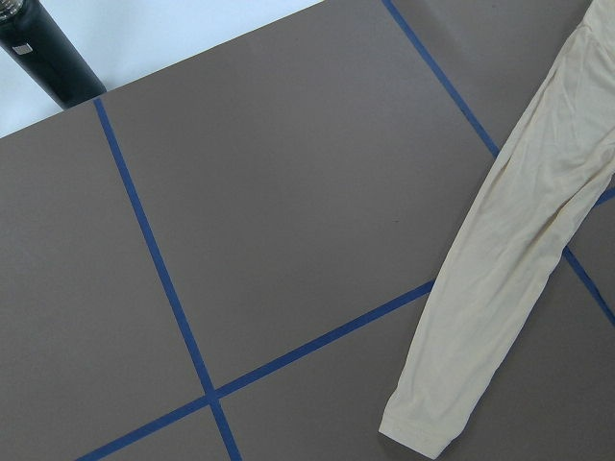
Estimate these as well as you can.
Who's closer to the camera, the spot at (381, 34) or the spot at (107, 394)?
1) the spot at (381, 34)
2) the spot at (107, 394)
2) the spot at (107, 394)

Who's closer to the camera, the spot at (507, 19) or the spot at (148, 413)?
1) the spot at (148, 413)
2) the spot at (507, 19)
1) the spot at (148, 413)

How far does the camera sit from the spot at (400, 230)?
1) 499 millimetres
2) 348 millimetres
3) 243 millimetres
4) 716 millimetres
1) 499 millimetres

For this image, determine the depth of the spot at (545, 246).
1) 799 millimetres
2) 172 millimetres
3) 479 millimetres
4) 287 millimetres
3) 479 millimetres

Find the depth of the spot at (414, 255).
1) 1712 millimetres
2) 915 millimetres
3) 490 millimetres
4) 3201 millimetres
3) 490 millimetres

